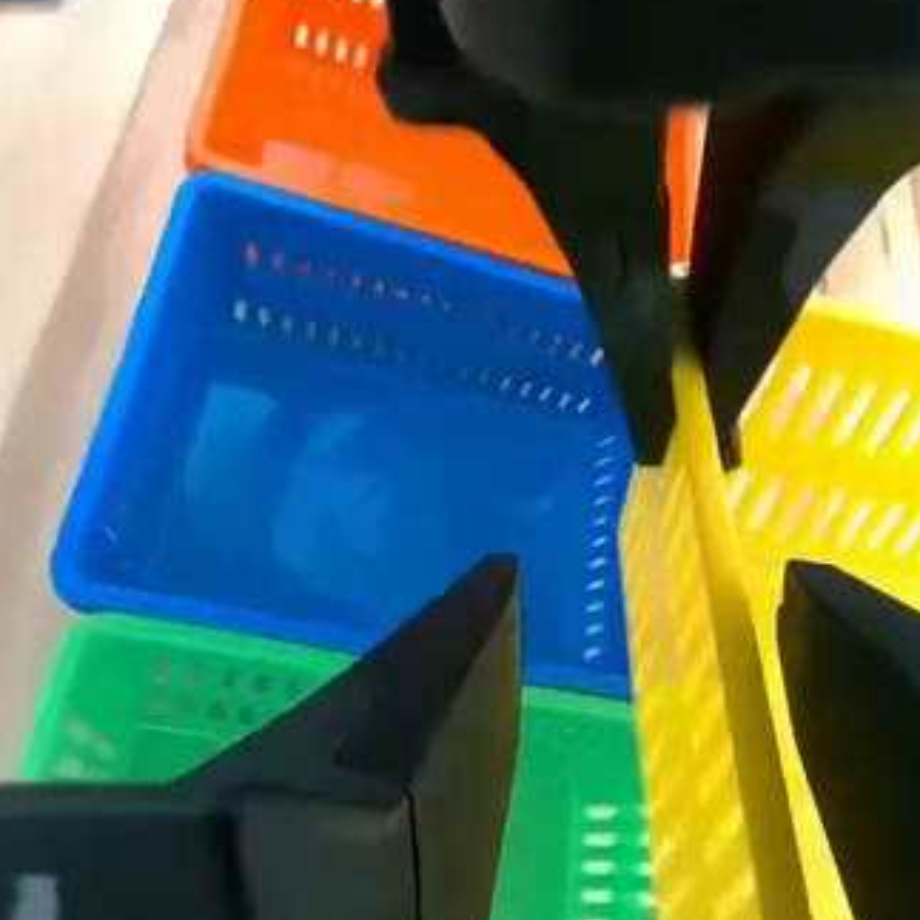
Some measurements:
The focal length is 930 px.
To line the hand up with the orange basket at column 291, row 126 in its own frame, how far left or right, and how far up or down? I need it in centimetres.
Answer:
Left: 11 cm, then up: 4 cm
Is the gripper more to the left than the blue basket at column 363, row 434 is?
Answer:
No
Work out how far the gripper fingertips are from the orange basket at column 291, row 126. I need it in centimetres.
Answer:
27 cm
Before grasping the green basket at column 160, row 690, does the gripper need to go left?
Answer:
Yes
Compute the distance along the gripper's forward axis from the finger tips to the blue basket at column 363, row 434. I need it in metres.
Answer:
0.17 m
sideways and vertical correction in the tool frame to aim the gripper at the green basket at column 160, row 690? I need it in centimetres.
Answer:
Left: 10 cm, then down: 6 cm
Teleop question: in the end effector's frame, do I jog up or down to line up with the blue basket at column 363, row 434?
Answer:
Down
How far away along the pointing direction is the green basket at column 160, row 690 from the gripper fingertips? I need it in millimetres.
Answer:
67 mm
